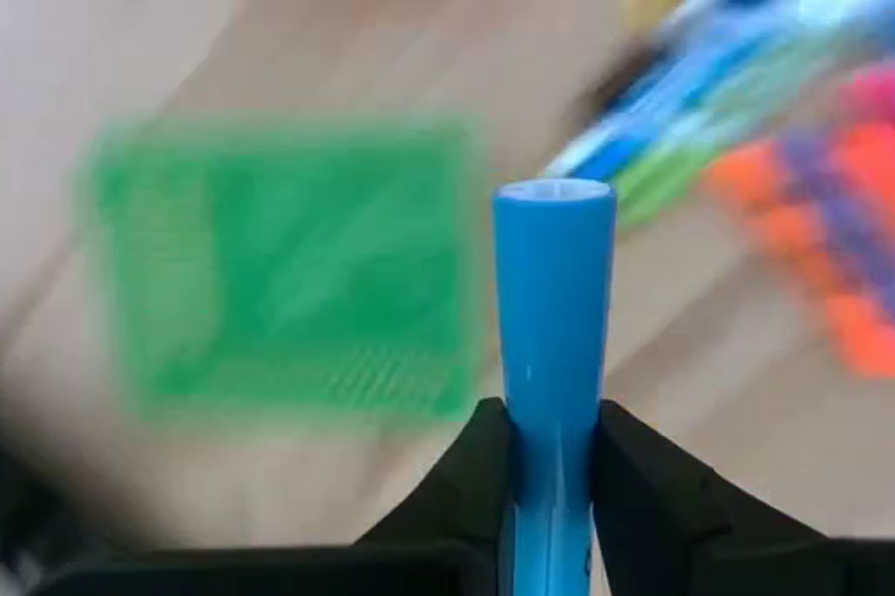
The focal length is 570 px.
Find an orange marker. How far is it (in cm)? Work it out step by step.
Position in the image: (748, 178)
Opposite edges: (731, 153), (889, 375)
Span in pixels = sqrt((889 - 731)^2 + (375 - 153)^2) = 272 px
Physical span ≈ 12.6 cm
Depth = focal length * physical span / span in pixels = 570 * 12.6 / 272 = 26.4 cm
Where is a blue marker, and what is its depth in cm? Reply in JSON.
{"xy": [553, 213], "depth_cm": 7.9}
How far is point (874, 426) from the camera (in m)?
0.267
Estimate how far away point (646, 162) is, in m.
0.246
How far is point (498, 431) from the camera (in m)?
0.090
